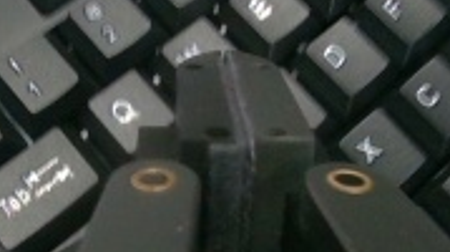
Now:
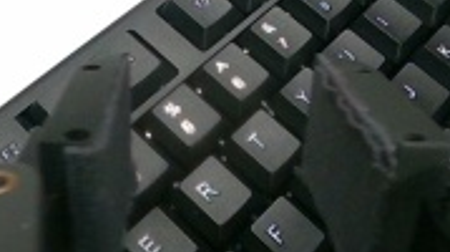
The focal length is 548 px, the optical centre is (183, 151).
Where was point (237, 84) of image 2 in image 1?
out of view
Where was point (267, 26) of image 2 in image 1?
out of view
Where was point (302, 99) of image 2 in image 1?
out of view
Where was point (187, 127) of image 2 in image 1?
out of view
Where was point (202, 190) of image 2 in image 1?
out of view
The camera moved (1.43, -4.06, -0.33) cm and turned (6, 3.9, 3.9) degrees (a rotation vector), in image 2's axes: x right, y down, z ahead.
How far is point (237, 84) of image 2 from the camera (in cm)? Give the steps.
In image 1: out of view, so can't triangulate
Depth ≈ 14.3 cm
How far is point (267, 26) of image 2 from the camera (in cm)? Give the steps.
In image 1: out of view, so can't triangulate
Depth ≈ 15.1 cm
